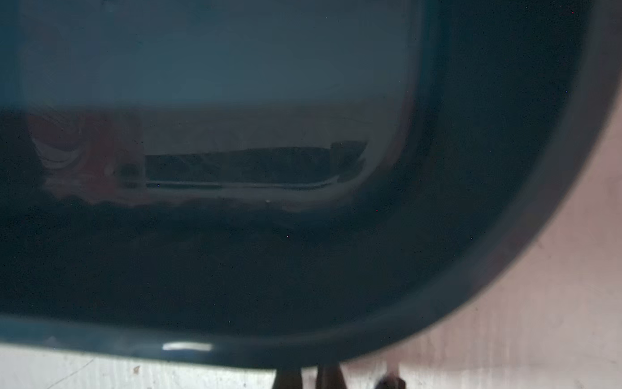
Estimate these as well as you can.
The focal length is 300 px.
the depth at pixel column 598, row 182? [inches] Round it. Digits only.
4
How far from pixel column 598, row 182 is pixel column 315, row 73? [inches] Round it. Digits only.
4
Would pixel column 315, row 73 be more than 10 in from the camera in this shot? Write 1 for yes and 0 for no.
0
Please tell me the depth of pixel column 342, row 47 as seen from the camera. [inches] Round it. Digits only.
4
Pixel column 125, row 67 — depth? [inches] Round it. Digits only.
4
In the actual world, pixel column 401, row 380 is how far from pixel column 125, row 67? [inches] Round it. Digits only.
6
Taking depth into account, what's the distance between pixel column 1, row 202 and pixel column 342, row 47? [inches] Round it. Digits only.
6
